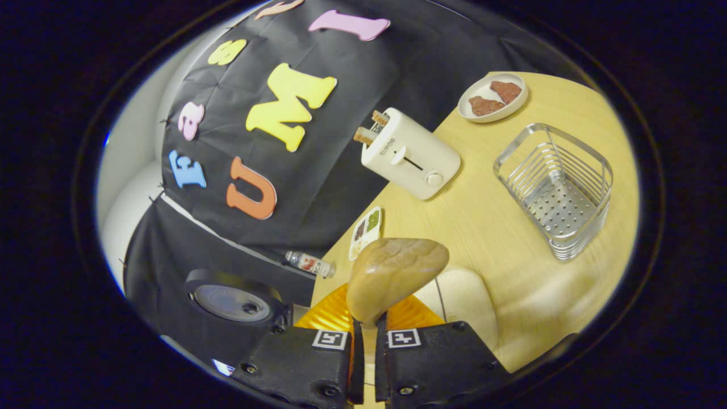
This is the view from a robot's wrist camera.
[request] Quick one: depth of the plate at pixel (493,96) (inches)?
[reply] 11.3 inches.
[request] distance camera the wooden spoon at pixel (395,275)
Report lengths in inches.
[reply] 2.8 inches.
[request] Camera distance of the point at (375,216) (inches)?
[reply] 21.5 inches.
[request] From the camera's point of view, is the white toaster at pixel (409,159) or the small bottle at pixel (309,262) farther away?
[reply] The small bottle.
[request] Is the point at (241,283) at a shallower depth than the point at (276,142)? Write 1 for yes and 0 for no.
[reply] 1
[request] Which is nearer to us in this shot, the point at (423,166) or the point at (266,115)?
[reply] The point at (423,166).
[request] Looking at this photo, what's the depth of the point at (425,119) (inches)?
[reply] 20.9 inches.
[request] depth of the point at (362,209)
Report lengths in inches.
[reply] 30.0 inches.
